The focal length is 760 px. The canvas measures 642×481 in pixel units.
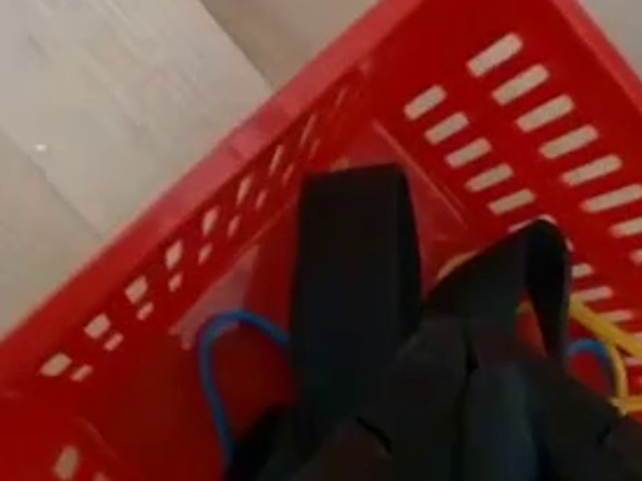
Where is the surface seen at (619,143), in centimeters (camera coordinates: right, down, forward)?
(5.2, -1.7, 12.8)

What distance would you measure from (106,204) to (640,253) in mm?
104

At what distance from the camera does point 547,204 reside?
151mm

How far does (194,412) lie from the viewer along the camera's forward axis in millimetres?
149

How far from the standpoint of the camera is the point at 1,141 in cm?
14.6

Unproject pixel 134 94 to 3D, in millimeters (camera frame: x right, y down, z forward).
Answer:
(-36, -29, 154)

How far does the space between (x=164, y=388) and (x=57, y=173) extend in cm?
4.5

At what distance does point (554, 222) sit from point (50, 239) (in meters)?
0.099

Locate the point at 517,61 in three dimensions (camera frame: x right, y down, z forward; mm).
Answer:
(34, -31, 129)

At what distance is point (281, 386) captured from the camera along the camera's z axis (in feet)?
0.508

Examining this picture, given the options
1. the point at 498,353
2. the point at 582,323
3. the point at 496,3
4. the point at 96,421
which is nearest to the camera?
the point at 498,353

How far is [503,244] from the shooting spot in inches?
5.96

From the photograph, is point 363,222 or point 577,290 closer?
point 363,222

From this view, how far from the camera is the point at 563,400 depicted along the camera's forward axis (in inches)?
3.05

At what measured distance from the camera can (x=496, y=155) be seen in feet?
0.494

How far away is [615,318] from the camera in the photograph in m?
0.163

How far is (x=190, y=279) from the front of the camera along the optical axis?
14.0 cm

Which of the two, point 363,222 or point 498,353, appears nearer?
point 498,353

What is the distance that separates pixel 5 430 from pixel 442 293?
0.082 meters

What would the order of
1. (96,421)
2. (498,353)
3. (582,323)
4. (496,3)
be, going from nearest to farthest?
(498,353), (496,3), (96,421), (582,323)

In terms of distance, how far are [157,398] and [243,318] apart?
22 mm

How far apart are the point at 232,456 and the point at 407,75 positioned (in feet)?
0.259

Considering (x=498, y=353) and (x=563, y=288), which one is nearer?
(x=498, y=353)
